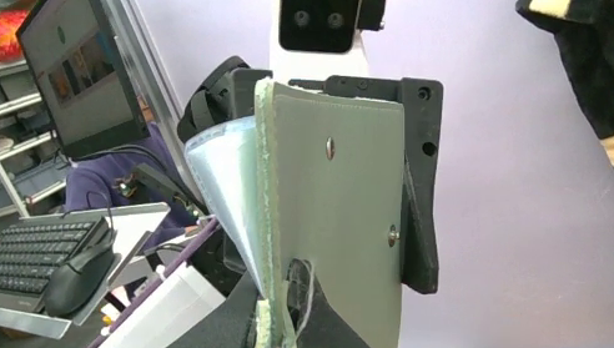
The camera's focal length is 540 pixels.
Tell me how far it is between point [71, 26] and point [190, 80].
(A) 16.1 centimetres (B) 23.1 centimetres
A
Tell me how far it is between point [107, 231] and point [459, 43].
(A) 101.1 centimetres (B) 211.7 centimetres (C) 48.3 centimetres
C
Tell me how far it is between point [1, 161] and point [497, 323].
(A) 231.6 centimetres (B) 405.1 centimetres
B
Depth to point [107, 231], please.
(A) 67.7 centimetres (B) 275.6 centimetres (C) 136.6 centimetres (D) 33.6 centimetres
A
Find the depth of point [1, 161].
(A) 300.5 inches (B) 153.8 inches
B
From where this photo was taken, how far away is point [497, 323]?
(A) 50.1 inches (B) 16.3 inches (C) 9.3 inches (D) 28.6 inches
D
